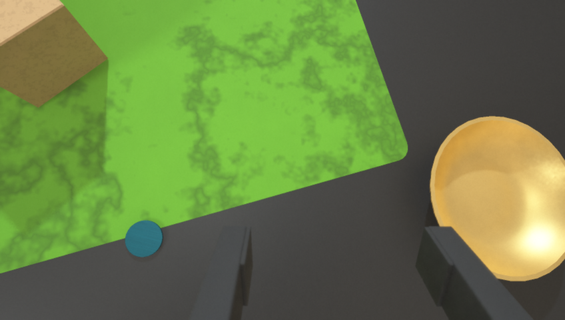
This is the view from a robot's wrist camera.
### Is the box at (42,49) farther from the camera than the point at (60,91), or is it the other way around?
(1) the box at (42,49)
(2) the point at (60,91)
(2) the point at (60,91)

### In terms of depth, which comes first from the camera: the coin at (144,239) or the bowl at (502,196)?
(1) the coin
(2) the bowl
(1) the coin

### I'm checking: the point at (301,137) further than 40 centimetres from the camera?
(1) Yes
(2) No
(2) No

